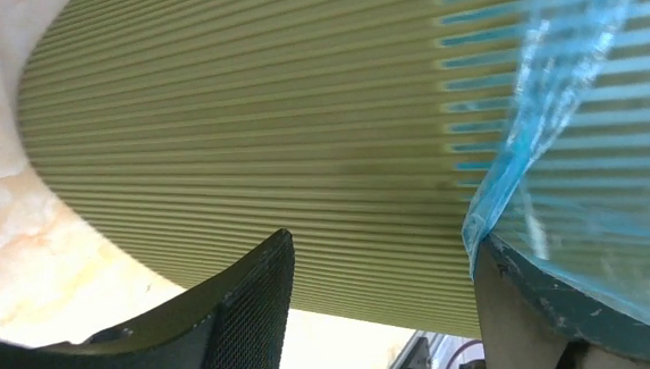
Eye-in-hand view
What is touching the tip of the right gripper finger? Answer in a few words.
A thin, see-through plastic sheet or bag
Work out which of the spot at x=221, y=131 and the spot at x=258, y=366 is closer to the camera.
The spot at x=258, y=366.
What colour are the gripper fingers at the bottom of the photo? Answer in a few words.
Black
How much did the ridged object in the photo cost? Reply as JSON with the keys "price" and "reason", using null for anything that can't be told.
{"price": null, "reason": "The photo doesn't show what it cost."}
